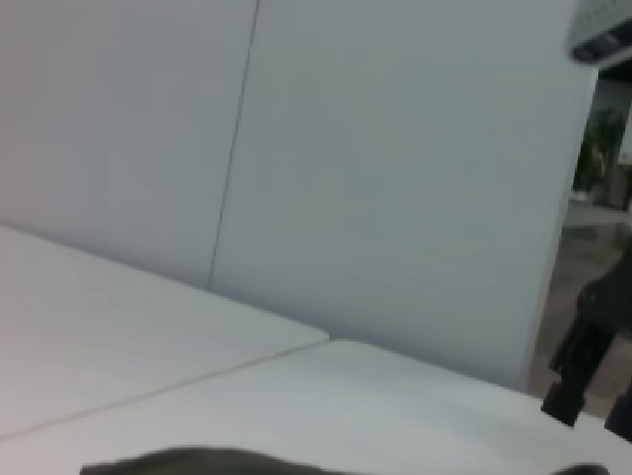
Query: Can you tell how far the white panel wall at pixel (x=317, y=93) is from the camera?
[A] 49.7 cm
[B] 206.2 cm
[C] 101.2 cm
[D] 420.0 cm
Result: [C]
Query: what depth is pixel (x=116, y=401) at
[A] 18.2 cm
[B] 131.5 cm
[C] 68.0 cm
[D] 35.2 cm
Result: [C]
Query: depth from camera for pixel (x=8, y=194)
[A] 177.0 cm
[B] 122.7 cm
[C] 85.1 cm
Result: [B]
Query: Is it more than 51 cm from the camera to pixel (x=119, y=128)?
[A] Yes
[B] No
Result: [A]
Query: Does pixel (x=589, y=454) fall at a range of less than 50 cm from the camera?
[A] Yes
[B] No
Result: [B]
